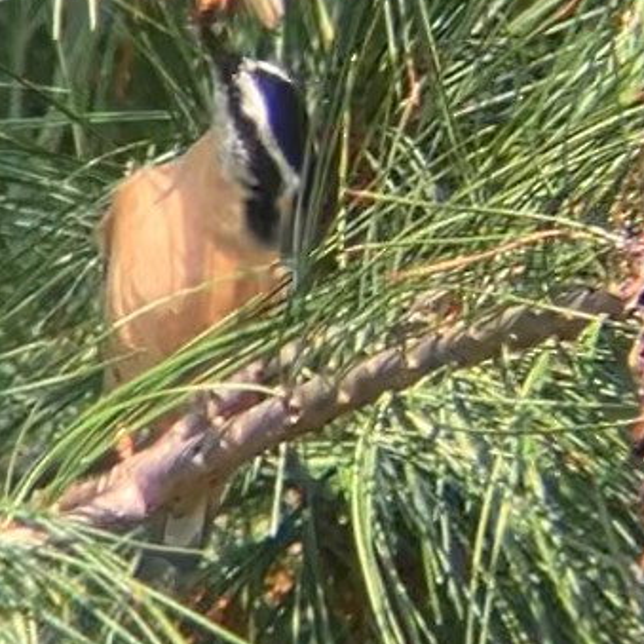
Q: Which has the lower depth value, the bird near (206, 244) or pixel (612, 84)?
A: pixel (612, 84)
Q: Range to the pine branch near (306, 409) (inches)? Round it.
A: 32
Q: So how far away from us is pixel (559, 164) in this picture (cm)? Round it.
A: 79
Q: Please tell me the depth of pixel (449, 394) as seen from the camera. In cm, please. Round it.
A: 88
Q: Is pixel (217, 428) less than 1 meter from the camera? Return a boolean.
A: true
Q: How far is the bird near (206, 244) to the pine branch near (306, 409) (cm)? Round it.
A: 20
